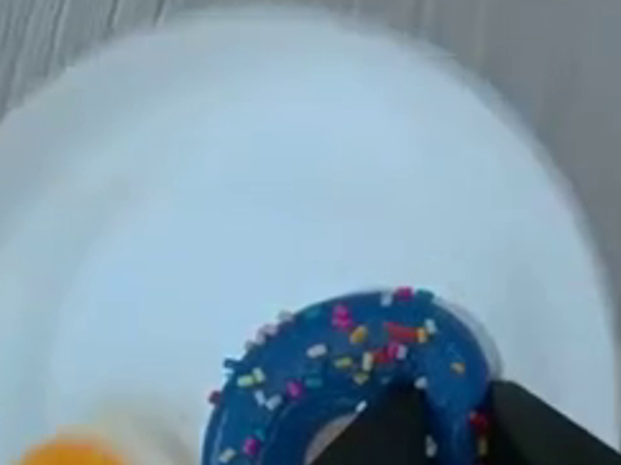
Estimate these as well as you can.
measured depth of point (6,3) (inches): 10.6
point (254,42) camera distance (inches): 8.6
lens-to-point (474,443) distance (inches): 3.7
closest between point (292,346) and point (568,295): point (292,346)
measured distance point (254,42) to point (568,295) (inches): 4.1
